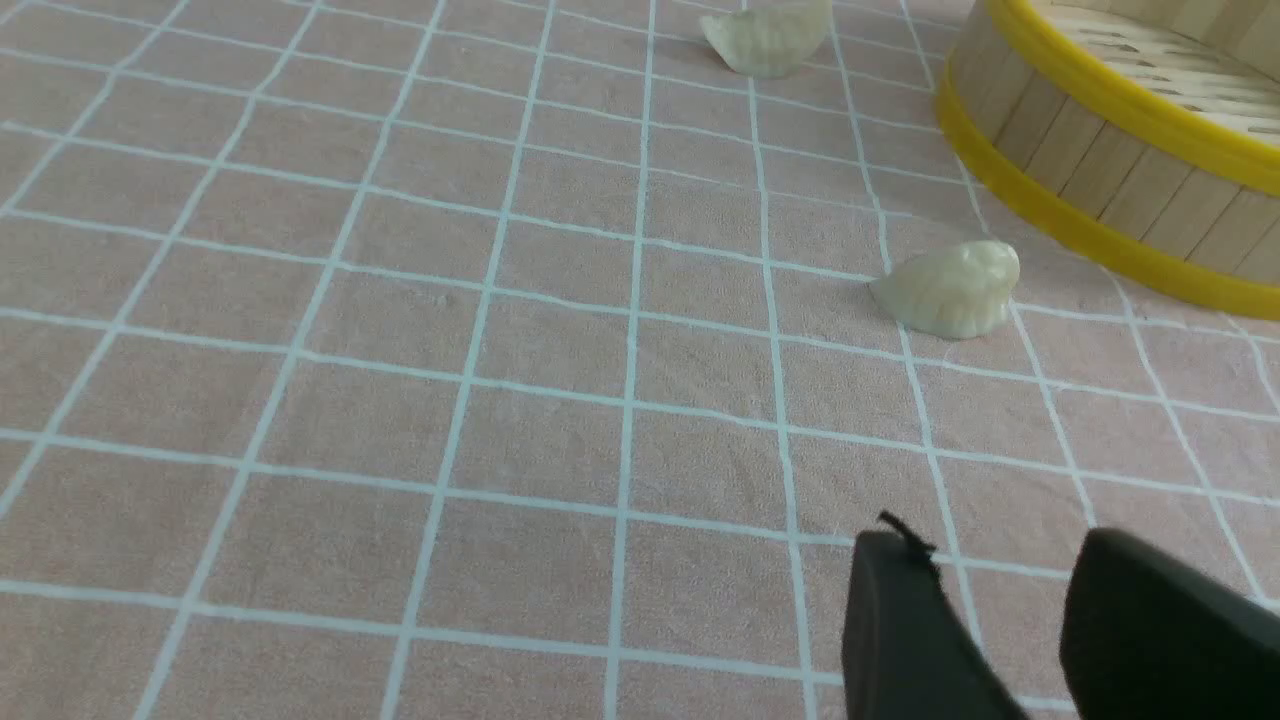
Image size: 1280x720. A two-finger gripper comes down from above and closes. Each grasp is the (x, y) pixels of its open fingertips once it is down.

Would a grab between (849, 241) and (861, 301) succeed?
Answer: No

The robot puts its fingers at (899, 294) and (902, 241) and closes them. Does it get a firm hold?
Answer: No

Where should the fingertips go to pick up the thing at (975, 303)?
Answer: [[945, 239], [976, 338]]

